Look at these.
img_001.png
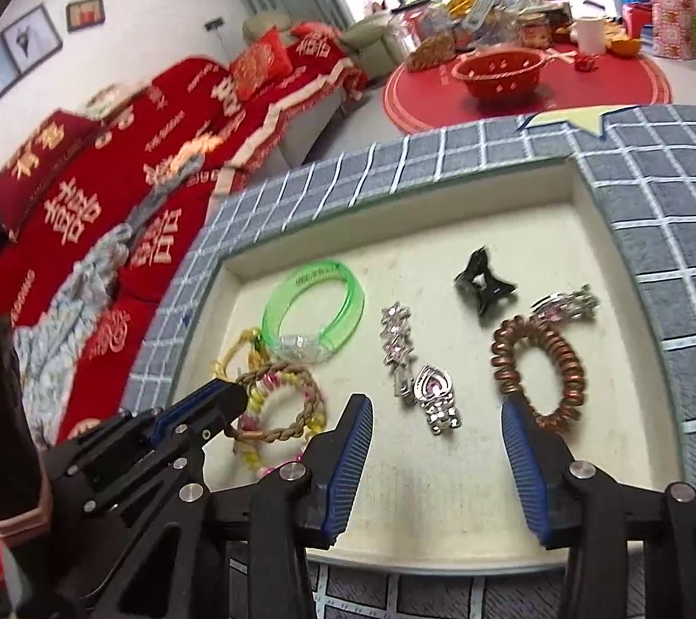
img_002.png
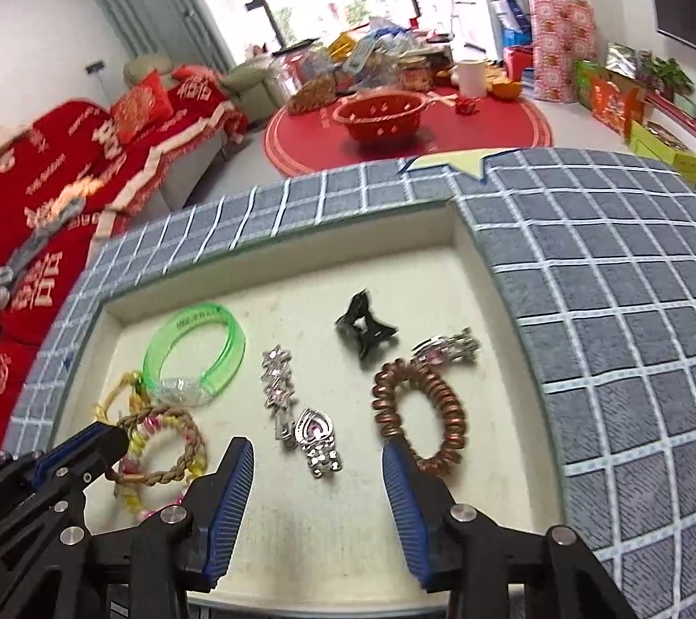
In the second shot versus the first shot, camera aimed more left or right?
Right
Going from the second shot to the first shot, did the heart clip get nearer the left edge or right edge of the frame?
Right edge
